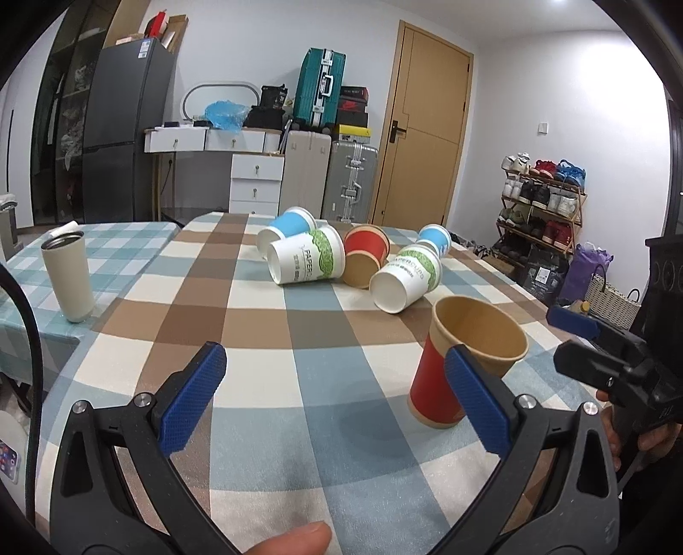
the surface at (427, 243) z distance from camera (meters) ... 0.48
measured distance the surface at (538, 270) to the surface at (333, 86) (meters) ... 2.24
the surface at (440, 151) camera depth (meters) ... 2.90
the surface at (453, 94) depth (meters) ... 2.55
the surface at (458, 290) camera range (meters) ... 0.43
